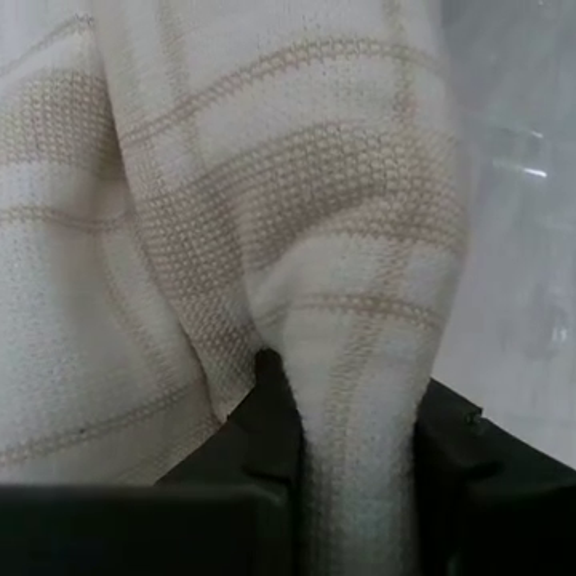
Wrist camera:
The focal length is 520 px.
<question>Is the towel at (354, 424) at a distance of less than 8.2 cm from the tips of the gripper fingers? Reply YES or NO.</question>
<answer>YES</answer>
